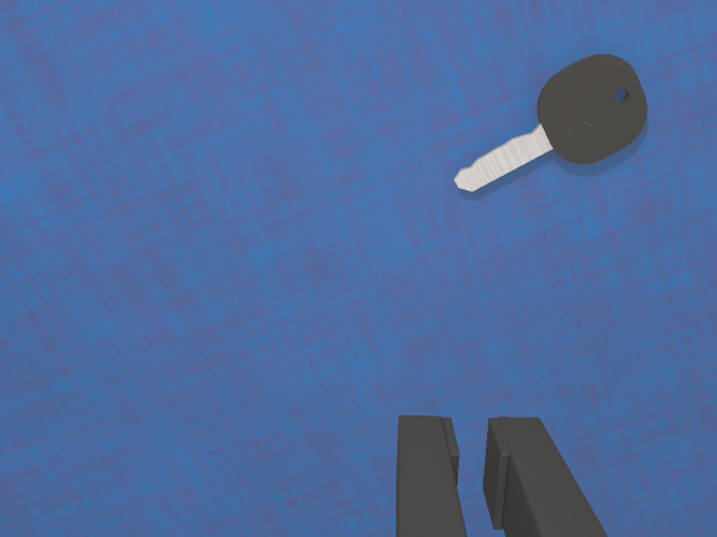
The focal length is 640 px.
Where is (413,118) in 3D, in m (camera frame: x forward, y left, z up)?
(0.179, -0.015, 0.042)

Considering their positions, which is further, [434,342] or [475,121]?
[434,342]

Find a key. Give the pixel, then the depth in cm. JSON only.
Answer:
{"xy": [572, 121], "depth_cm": 17.5}

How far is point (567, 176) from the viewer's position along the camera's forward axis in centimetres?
18.4

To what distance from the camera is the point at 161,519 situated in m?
0.232

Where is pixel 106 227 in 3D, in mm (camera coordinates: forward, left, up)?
(193, 76, 12)

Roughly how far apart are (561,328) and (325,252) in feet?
0.255

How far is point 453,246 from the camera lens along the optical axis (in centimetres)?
19.2

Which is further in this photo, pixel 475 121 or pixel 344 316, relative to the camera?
pixel 344 316

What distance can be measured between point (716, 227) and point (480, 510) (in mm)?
122

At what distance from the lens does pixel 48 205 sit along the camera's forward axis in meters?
0.191

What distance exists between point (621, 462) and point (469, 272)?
0.089 m

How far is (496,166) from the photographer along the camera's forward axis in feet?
0.593

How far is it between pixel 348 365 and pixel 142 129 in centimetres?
9.5

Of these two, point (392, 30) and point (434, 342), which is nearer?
point (392, 30)

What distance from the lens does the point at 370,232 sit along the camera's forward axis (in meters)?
0.191

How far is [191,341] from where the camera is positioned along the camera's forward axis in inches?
8.11

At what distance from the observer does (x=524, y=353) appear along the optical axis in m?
0.204
